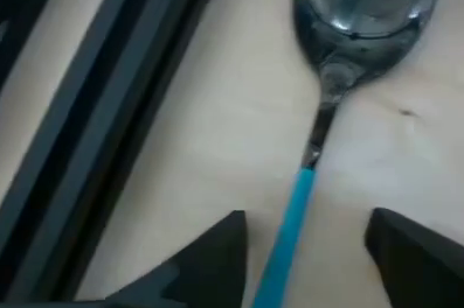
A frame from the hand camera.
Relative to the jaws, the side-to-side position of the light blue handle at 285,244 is 0.8 centimetres to the left.
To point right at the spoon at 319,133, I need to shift 0.1 centimetres to the right and 2.8 centimetres up.
